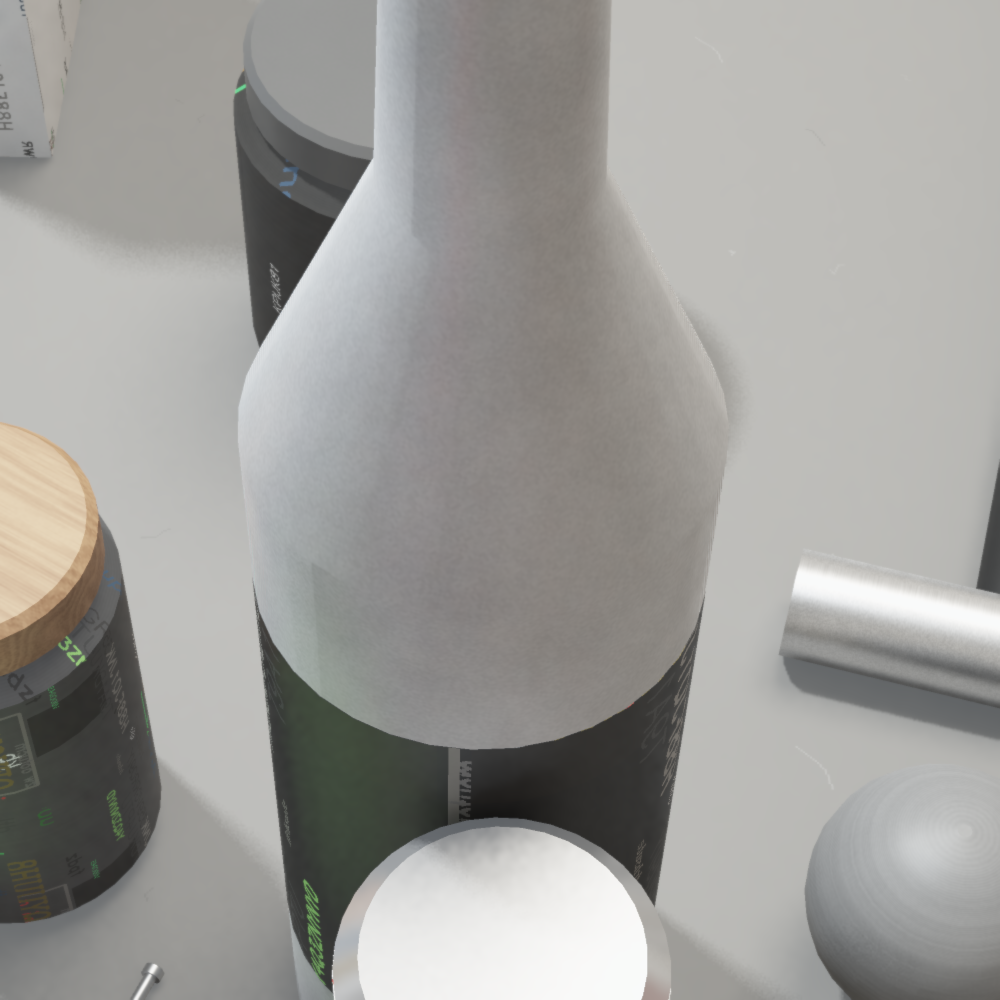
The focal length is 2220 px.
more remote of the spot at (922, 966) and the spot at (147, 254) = The spot at (147, 254)
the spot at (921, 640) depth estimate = 0.519 meters
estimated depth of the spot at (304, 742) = 0.371 meters
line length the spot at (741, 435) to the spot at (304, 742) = 0.243 meters
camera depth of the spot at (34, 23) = 0.617 meters
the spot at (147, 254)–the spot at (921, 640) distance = 0.246 meters
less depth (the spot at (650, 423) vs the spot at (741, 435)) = The spot at (650, 423)
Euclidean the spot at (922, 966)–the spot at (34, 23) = 0.356 meters
